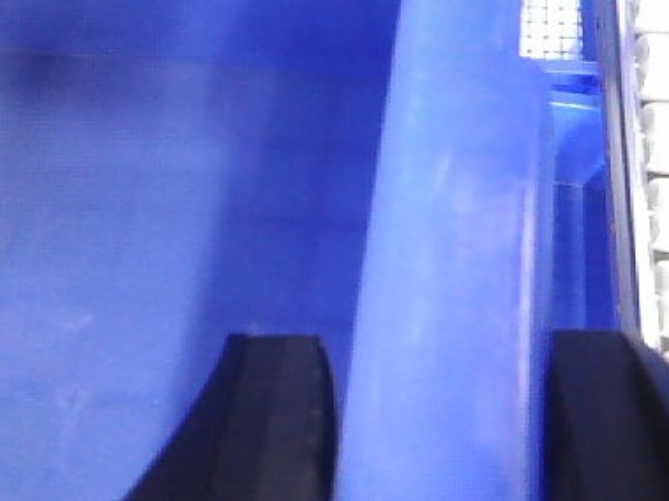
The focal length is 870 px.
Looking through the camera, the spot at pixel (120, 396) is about 11.0 in away.
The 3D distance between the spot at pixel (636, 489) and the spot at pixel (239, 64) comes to 10.2 in.
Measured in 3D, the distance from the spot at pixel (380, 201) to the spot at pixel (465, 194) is 0.5 in.
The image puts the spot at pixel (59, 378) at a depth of 11.1 in.
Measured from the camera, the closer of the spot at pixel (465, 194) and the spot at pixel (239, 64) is the spot at pixel (465, 194).
